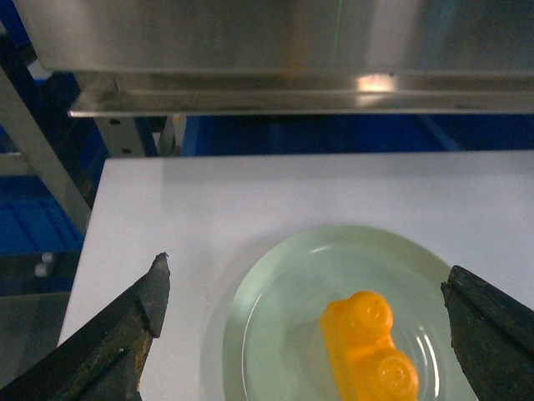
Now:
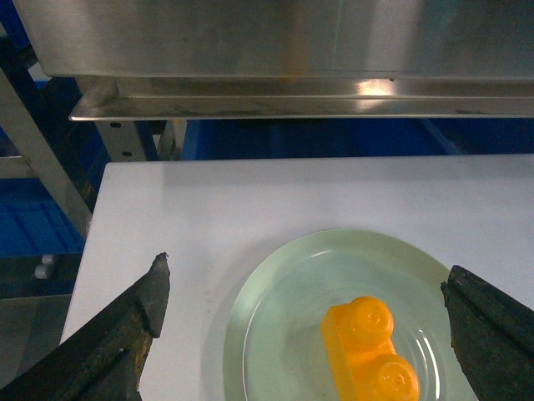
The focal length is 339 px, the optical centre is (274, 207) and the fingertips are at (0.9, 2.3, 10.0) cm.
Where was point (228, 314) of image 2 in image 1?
[227, 310]
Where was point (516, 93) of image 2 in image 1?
[517, 88]
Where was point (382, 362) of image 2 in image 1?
[381, 356]
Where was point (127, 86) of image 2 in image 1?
[126, 82]
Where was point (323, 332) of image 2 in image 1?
[322, 327]
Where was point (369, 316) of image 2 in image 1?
[368, 311]
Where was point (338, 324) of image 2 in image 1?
[338, 319]
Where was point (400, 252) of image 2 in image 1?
[401, 248]
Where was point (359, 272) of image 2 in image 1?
[358, 268]
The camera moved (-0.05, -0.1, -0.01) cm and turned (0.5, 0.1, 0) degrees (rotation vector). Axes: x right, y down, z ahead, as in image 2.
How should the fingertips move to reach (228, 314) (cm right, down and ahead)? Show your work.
Same point in image 1: (227, 310)
Lens distortion: small
Without the rotation = (227, 310) rotated by (-0.5, -0.1, 0) degrees = (226, 313)
Disparity in x = 226 - 228 = -2 px, too small to triangulate
Depth by eye ≈ 23.4 cm
Right of the camera = (x - centre x) · depth / focal length = (228 - 274) · 23.4 / 339 = -3.2 cm
Down from the camera = (y - centre y) · depth / focal length = (314 - 207) · 23.4 / 339 = 7.4 cm
Offset = (right, down, depth) - fingertips = (-3.2, 7.4, 23.4) - (0.9, 2.3, 10.0) = (-4.1, 5.1, 13.4) cm
If I closed now, would that point be between the fingertips? no
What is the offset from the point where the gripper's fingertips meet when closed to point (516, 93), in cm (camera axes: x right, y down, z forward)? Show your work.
Same point in image 1: (517, 88)
Lens distortion: small
Without the rotation = (517, 88) rotated by (-0.5, -0.1, 0) degrees = (515, 91)
Disparity in y = 91 - 93 = -2 px, too small to triangulate
Depth by eye ≈ 25.9 cm
Right of the camera ≈ 18.7 cm
Down from the camera ≈ -8.8 cm
Offset = (right, down, depth) - fingertips = (18.7, -8.8, 25.9) - (0.9, 2.3, 10.0) = (17.8, -11.1, 15.9) cm
If I closed now, would that point be between the fingertips? no
